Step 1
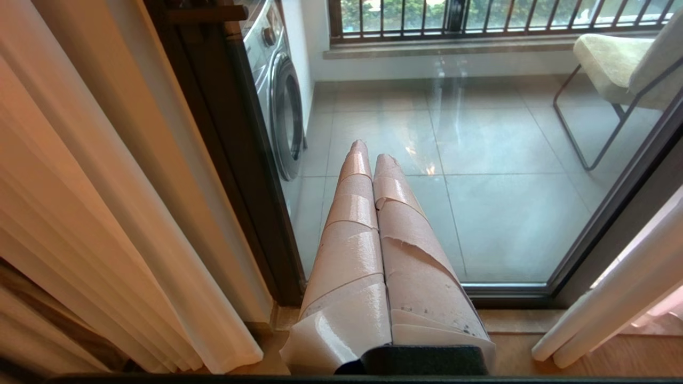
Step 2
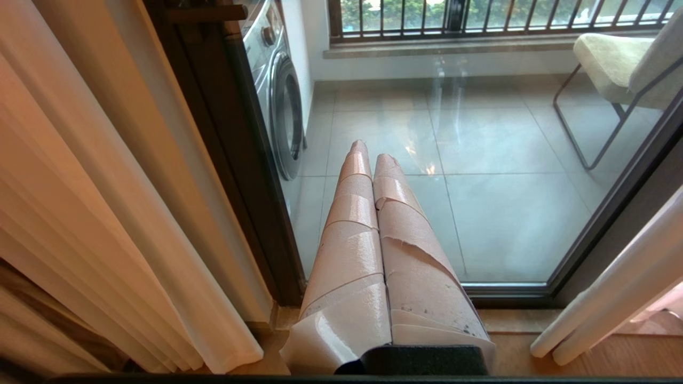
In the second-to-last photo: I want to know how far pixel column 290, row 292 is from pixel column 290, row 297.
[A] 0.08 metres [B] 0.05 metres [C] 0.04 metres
[C] 0.04 metres

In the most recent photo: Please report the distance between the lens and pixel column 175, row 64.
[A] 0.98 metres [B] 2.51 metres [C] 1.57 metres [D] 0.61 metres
[D] 0.61 metres

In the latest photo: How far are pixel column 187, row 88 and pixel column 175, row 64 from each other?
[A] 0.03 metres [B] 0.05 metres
[B] 0.05 metres

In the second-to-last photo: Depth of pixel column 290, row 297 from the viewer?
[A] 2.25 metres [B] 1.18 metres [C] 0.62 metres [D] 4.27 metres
[B] 1.18 metres

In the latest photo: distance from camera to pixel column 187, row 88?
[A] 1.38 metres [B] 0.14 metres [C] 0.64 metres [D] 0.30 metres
[C] 0.64 metres

